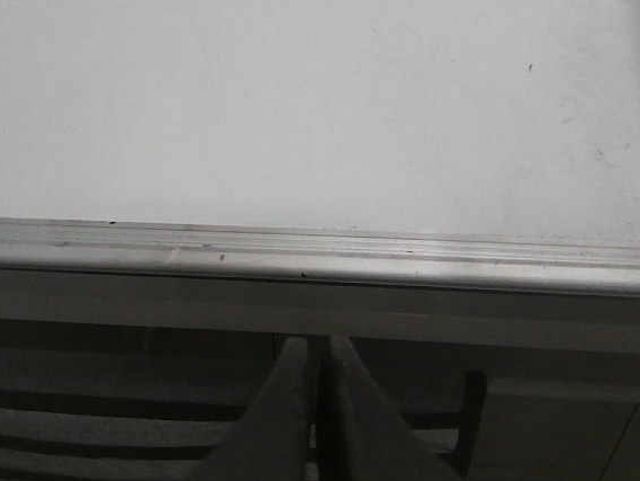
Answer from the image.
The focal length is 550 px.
(1) depth from camera for the ledge located at x=317, y=254
Options: 14.8 cm | 34.5 cm | 22.6 cm
Solution: 22.6 cm
(2) Find the depth of pixel x=173, y=242.
Options: 14.4 cm | 23.1 cm
Solution: 23.1 cm
(3) Could you check if pixel x=574, y=165 is closer to the camera than 30 cm?
Options: No | Yes
Solution: Yes
